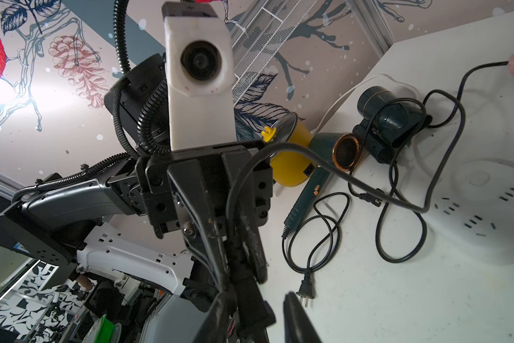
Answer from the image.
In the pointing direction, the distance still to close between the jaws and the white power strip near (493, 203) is 13.5 centimeters.
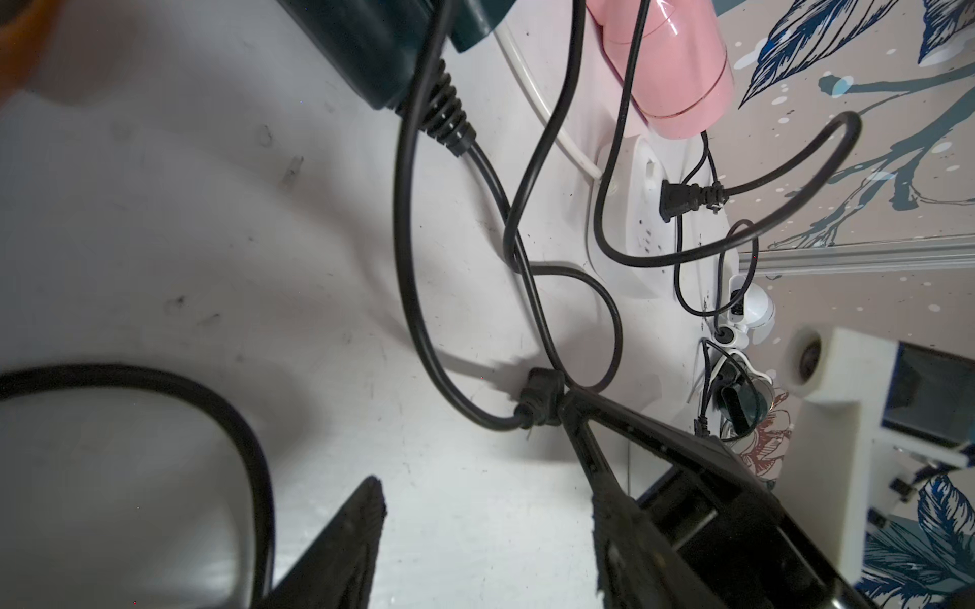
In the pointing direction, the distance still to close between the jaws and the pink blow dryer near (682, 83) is 22.9 centimeters.
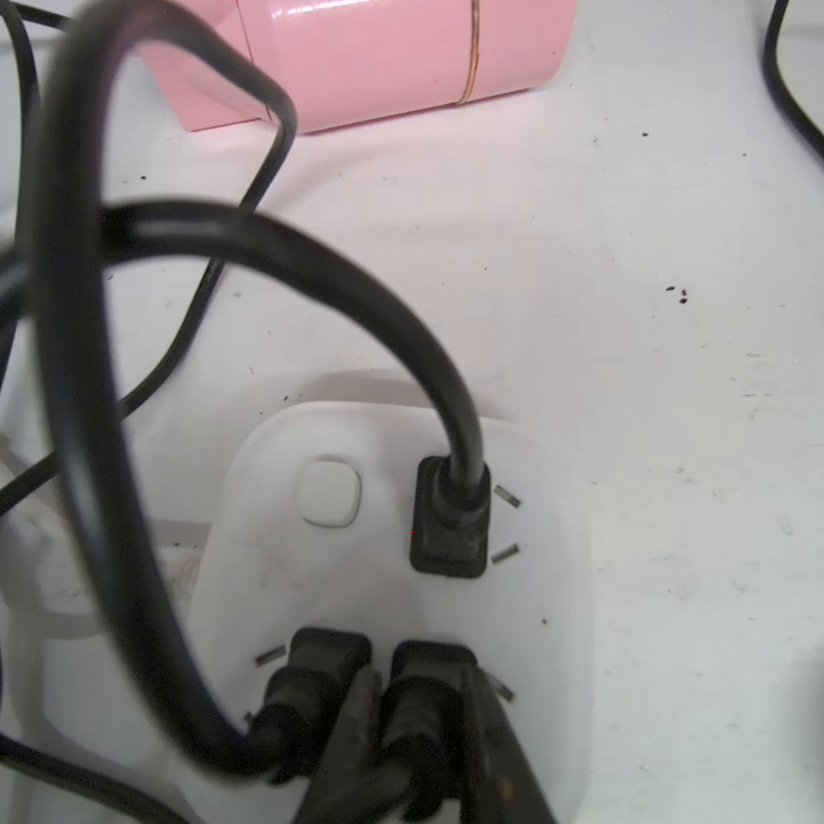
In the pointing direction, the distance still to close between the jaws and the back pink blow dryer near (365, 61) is 14.3 centimeters.
